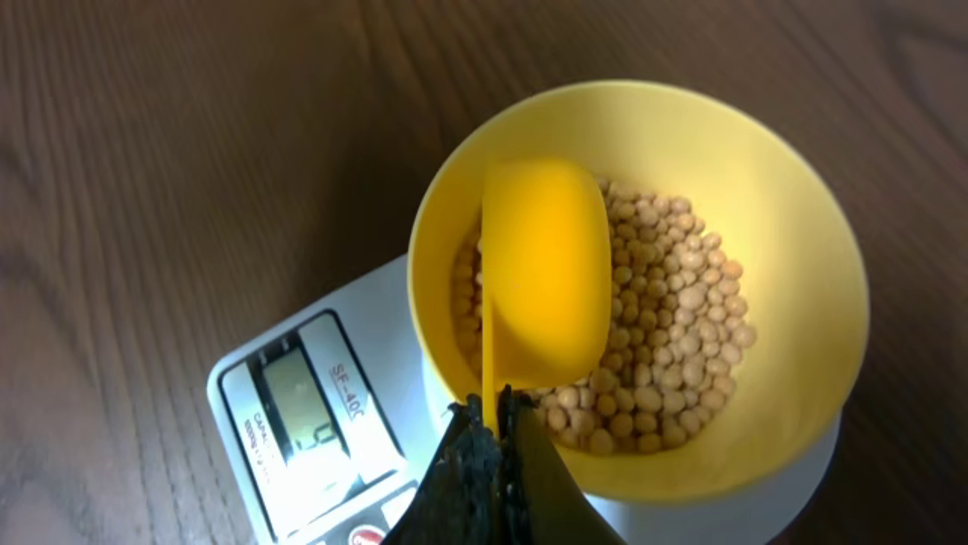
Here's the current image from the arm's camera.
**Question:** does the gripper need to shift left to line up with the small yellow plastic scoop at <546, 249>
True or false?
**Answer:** False.

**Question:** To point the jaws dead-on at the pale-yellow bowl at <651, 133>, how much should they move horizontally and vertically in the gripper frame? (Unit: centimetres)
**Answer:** 5.6 cm to the right, then 4.5 cm up.

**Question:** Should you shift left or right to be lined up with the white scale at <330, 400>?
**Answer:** Left.

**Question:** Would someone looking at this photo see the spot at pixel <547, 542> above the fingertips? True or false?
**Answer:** False.

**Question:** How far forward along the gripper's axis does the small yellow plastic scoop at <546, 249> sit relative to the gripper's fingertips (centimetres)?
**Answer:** 3.6 cm.

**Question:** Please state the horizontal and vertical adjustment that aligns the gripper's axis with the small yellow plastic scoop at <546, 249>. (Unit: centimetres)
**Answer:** 1.6 cm to the right, then 2.7 cm up.

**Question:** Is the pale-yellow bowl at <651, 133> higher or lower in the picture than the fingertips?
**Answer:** Higher.

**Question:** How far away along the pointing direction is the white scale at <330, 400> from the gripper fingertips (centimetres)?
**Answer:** 7.6 cm.

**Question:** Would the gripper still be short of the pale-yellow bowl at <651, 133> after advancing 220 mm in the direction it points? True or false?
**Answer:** False.

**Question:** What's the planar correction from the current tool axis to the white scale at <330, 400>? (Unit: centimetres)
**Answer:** 5.7 cm to the left, then 5.1 cm down.

